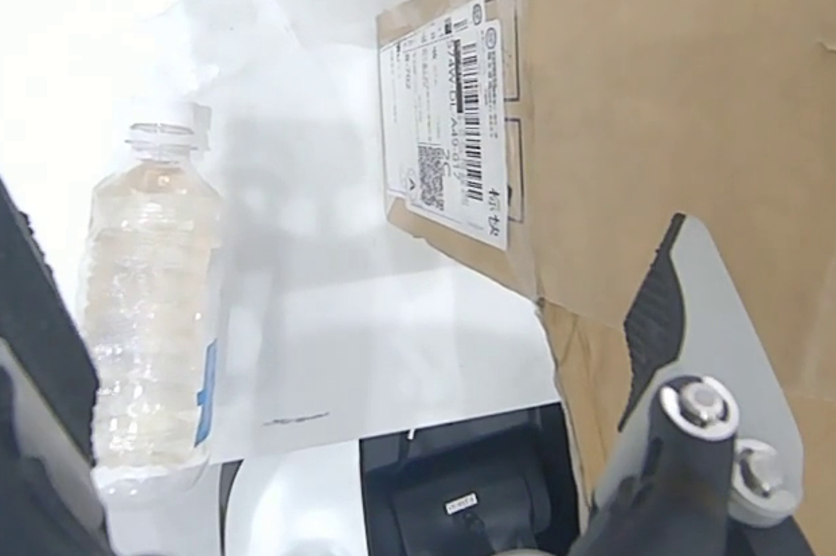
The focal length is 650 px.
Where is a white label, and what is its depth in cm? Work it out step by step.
Pixel: (444, 122)
Endpoints: (439, 18), (447, 224)
Span in pixels = sqrt((447 - 439)^2 + (224 - 18)^2) = 206 px
Physical span ≈ 8.1 cm
Depth = focal length * physical span / span in pixels = 650 * 8.1 / 206 = 25.6 cm
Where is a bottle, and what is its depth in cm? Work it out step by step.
Pixel: (151, 274)
Endpoints: (81, 297), (217, 305)
Span in pixels = sqrt((217 - 81)^2 + (305 - 297)^2) = 136 px
Physical span ≈ 7.1 cm
Depth = focal length * physical span / span in pixels = 650 * 7.1 / 136 = 33.9 cm
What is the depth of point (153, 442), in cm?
32.8
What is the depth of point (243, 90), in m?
0.38
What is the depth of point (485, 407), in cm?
41.9
